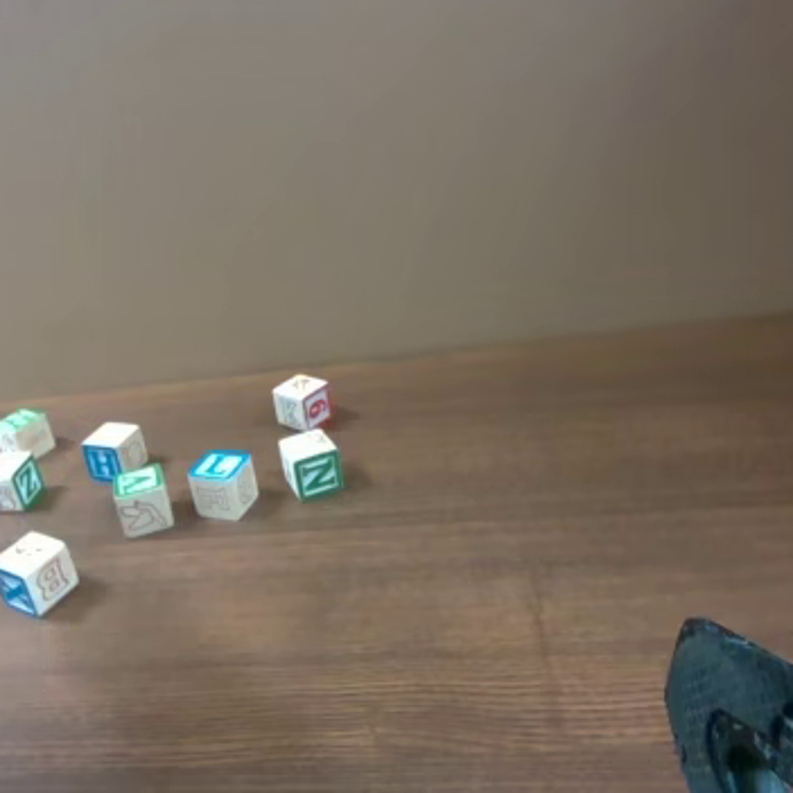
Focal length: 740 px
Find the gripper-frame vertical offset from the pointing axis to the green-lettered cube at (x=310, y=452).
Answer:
15.4 centimetres down
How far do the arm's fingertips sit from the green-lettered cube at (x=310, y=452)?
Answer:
approximately 35.6 centimetres
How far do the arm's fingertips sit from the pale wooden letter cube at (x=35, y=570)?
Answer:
approximately 33.1 centimetres
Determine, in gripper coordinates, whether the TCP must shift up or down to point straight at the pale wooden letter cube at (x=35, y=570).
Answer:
down
